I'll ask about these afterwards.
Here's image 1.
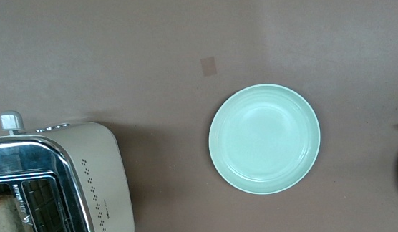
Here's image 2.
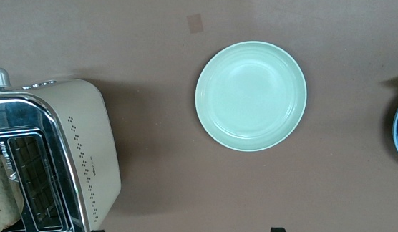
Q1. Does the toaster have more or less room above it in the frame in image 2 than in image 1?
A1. Less

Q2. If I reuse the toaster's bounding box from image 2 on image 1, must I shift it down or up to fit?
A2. Down

